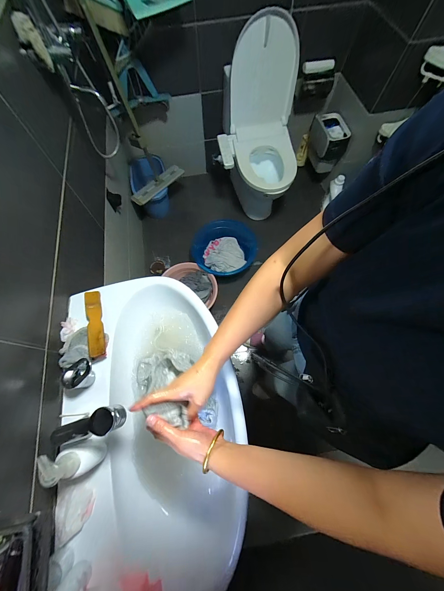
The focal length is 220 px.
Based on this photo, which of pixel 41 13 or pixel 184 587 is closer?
pixel 184 587

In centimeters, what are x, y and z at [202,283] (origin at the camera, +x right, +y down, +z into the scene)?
(-13.2, -7.5, 143.3)

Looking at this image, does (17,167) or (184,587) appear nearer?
(184,587)

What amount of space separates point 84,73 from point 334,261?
114.7cm

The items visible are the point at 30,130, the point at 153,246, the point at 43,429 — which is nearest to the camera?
the point at 43,429

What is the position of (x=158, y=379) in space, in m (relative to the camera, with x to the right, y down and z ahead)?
(-0.160, 0.210, 0.542)

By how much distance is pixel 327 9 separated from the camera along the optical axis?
43.76 inches

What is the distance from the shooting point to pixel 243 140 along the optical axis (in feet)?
4.534

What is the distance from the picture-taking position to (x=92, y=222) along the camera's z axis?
0.971 m

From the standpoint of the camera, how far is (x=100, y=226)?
101.3cm

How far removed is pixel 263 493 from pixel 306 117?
2033 mm

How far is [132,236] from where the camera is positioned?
161.3cm

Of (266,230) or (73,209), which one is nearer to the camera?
(73,209)

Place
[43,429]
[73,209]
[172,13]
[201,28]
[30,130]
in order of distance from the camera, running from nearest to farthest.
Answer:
[43,429] < [30,130] < [73,209] < [172,13] < [201,28]

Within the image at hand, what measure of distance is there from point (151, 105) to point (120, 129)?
0.229 m

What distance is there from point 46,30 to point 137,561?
1.451 m

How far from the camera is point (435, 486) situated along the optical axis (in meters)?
0.246

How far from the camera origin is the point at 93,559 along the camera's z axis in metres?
0.465

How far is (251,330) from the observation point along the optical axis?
396mm

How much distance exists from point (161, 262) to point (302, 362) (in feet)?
4.510

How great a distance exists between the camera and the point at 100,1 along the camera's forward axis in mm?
1001

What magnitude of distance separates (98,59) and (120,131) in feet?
0.983

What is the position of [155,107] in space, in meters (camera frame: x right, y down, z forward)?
(-0.403, -1.123, 1.328)
